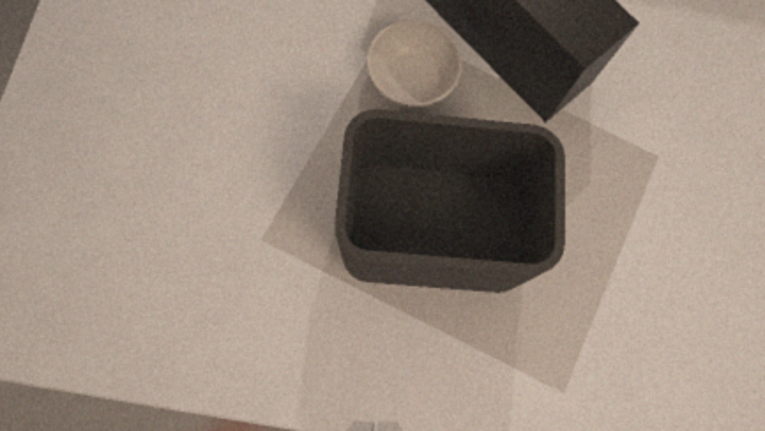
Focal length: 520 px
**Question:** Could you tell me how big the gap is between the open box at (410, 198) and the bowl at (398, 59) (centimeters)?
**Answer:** 4.2

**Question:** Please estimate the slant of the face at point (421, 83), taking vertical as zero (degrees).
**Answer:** 90

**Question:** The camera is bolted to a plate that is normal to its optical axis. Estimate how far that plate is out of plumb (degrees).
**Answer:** 74

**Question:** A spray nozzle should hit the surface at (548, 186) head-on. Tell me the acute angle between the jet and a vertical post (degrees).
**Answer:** 89

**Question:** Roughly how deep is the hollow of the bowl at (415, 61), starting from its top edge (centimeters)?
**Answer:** 2.3

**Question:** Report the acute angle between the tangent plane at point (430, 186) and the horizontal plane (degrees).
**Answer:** 0

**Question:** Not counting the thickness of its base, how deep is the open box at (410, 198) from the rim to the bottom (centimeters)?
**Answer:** 8.8

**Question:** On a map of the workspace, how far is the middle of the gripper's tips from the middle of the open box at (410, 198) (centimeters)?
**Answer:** 13.6

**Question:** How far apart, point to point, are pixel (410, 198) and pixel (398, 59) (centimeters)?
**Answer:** 13.2

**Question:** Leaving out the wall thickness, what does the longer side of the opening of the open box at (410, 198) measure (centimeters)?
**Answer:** 13.8

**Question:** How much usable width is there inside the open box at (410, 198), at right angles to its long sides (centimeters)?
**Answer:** 9.2

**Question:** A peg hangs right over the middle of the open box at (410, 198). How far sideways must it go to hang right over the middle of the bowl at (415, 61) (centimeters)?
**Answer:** 13.8

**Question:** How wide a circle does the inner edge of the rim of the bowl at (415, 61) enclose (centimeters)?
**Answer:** 7.6

